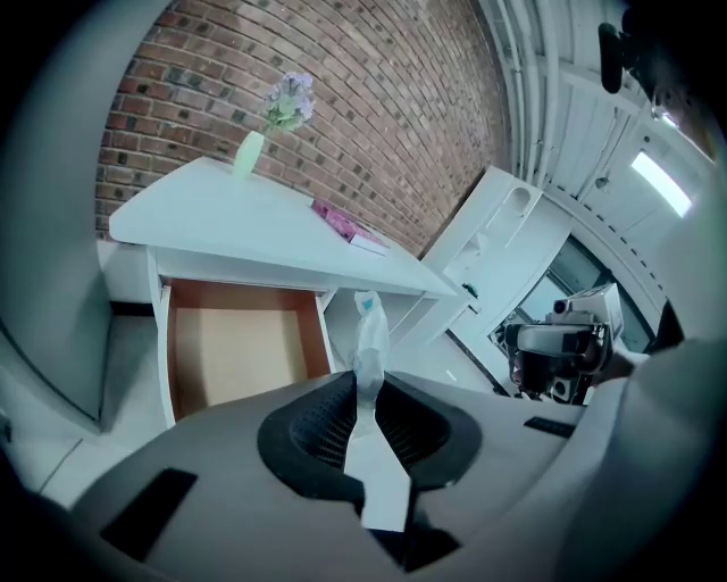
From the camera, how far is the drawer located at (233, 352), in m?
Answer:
The camera sees the drawer located at (233, 352) at a depth of 0.29 metres.
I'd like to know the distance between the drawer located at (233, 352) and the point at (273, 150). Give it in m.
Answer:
Measured point to point, the drawer located at (233, 352) and the point at (273, 150) are 0.72 metres apart.
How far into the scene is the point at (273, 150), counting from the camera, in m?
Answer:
Relative to the camera, the point at (273, 150) sits at a depth of 0.52 metres.
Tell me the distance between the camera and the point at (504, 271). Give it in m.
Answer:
As far as I can tell, the point at (504, 271) is 2.14 metres from the camera.
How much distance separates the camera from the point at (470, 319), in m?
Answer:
From where the picture was taken, the point at (470, 319) is about 2.40 metres away.
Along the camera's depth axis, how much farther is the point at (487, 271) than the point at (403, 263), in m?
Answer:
The offset in depth of the point at (487, 271) relative to the point at (403, 263) is 1.58 metres.
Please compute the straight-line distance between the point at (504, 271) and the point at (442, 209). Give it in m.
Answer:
Taking depth into account, the point at (504, 271) and the point at (442, 209) are 1.58 metres apart.
